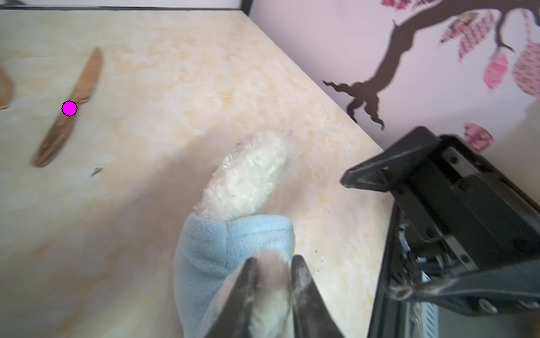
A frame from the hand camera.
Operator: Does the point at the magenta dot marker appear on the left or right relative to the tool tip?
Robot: left
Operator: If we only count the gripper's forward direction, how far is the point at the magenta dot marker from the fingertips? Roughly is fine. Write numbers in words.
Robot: one hundred ninety-two millimetres
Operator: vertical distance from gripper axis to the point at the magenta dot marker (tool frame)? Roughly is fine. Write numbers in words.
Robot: thirty-four millimetres up
